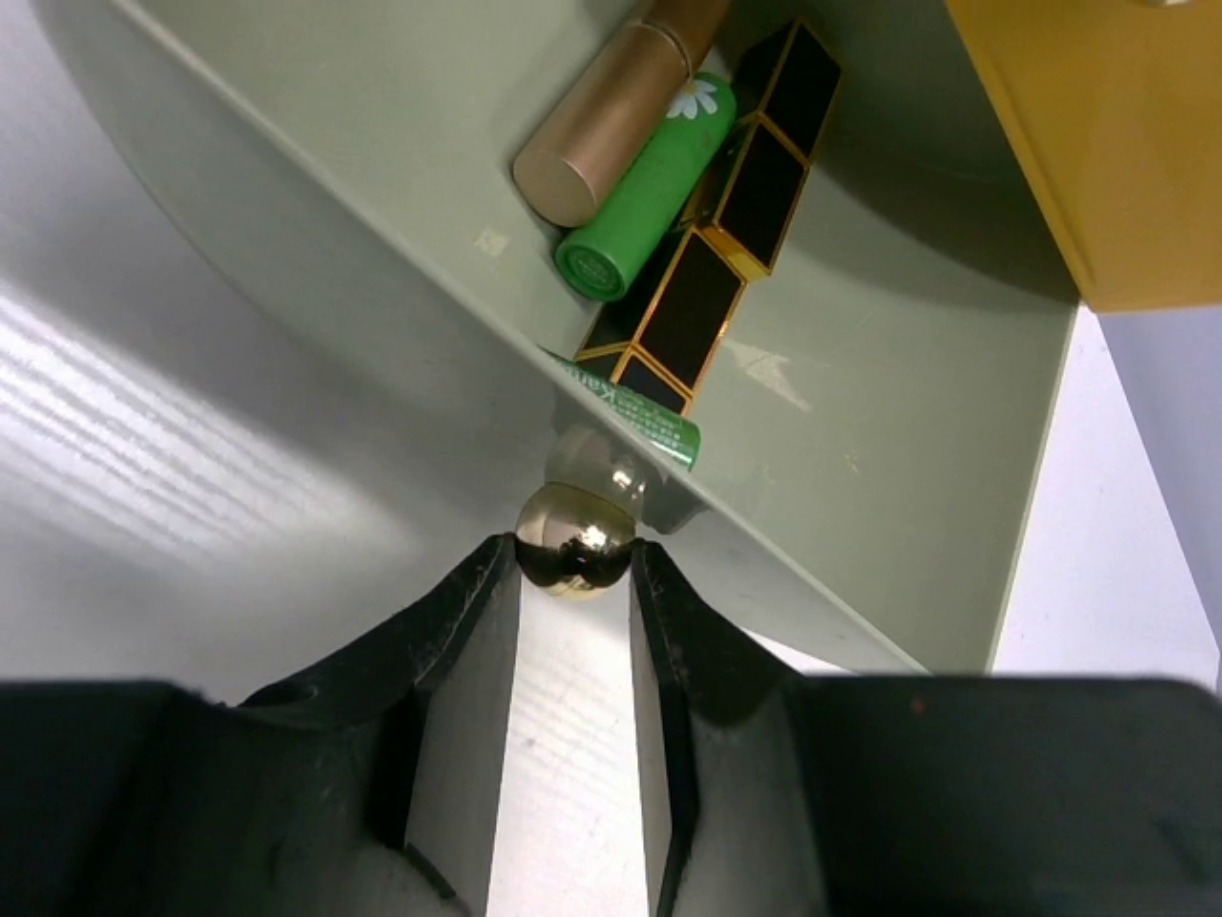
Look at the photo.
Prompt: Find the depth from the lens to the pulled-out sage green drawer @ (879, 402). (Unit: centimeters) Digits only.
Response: 22

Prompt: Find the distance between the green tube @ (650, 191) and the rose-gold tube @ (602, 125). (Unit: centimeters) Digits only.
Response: 2

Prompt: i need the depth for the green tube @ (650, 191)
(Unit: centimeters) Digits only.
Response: 18

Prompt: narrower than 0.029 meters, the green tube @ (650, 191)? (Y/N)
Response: Y

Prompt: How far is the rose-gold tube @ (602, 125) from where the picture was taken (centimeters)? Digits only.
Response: 17

